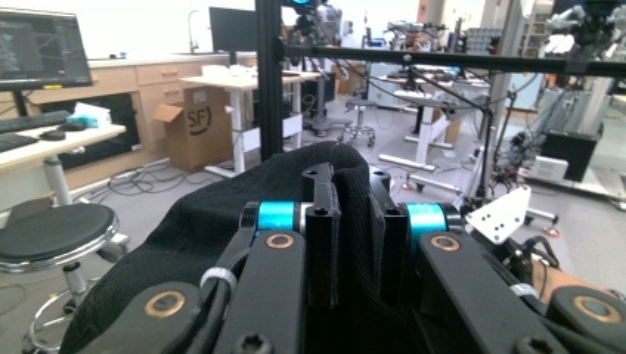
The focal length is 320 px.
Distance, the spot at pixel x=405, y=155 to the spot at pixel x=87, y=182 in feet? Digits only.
8.6
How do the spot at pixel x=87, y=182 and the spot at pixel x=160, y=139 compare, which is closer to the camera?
spot at pixel x=87, y=182
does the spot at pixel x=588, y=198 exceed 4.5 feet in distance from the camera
yes
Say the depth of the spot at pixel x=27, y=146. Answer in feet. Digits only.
3.9
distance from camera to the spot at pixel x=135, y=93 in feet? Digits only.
8.1
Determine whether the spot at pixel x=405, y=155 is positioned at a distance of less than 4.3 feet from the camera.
no
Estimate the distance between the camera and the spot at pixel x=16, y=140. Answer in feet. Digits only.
3.9
